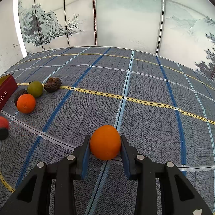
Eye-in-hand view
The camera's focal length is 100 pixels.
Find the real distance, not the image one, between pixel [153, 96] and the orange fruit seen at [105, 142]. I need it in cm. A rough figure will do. 14 centimeters.
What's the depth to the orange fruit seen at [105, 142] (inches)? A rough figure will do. 4 inches.
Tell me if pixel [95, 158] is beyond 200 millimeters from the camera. No.
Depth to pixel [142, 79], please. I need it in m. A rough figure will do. 0.23 meters.
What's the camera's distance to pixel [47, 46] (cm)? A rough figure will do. 104 centimeters.
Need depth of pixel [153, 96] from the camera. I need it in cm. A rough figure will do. 18 centimeters.
